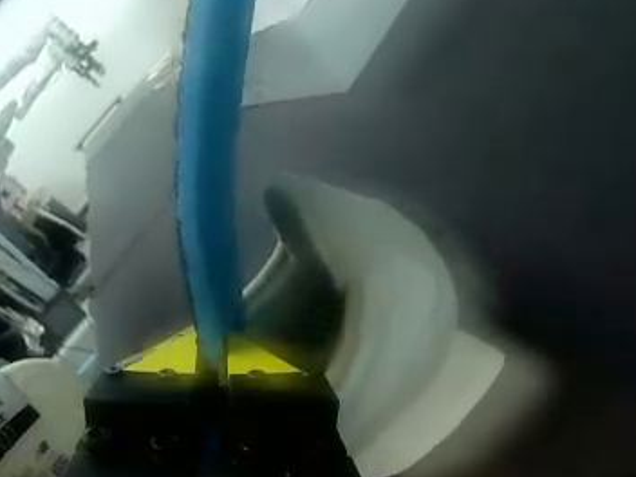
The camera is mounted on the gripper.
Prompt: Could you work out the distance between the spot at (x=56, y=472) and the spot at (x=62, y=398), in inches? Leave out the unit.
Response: 1.4

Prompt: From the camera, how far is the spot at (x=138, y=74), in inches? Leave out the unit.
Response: 150.4

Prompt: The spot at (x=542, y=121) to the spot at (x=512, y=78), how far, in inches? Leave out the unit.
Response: 2.2

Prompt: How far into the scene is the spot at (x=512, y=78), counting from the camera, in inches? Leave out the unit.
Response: 9.7

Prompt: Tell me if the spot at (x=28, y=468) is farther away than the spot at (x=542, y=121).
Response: no

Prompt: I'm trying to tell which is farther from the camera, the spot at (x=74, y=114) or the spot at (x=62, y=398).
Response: spot at (x=74, y=114)

